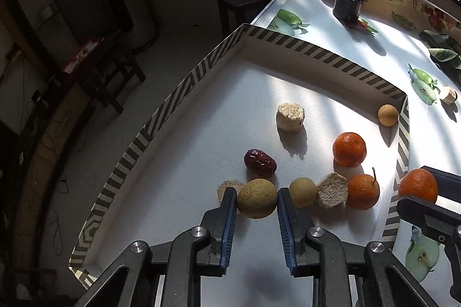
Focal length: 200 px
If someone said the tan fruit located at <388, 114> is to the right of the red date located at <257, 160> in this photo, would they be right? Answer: yes
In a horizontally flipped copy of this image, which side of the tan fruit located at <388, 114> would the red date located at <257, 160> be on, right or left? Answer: right
